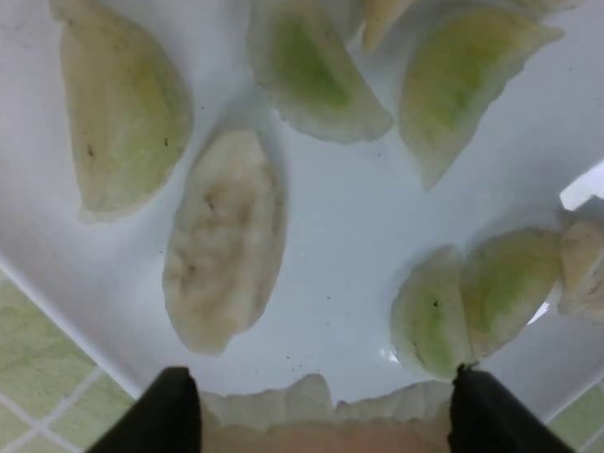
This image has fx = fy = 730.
<question>From the camera, how far is the spot at pixel (102,413)? A rough figure will do. Spell it out.</question>
<answer>twenty-two centimetres</answer>
<question>Measure how far the spot at pixel (288,119) and the spot at pixel (568,23) are from each other. A rough figure will do. Spell it out.</question>
<answer>nine centimetres</answer>
<question>Distance of the spot at pixel (114,420) from the lens? A rough figure will do. Spell it out.</question>
<answer>twenty-two centimetres</answer>
<question>What depth would a depth sensor at the camera report for the spot at pixel (568,23)? A rough figure will do. Spell it out.</question>
<answer>twenty-two centimetres</answer>
<question>How far is the spot at pixel (191,45) away from the spot at pixel (102,413)? A rough figure will do. Spell it out.</question>
<answer>eleven centimetres</answer>
<question>What depth does the camera see the spot at pixel (288,119) at? A rough figure will do. Spell it out.</question>
<answer>twenty centimetres</answer>
<question>Using depth, how far is the spot at pixel (114,420) from the spot at pixel (200,258)? A rough figure will do. Spell it out.</question>
<answer>seven centimetres</answer>
<question>What's the distance from my viewpoint to the spot at pixel (15,124)? A rough figure will do. Spell it out.</question>
<answer>nineteen centimetres</answer>
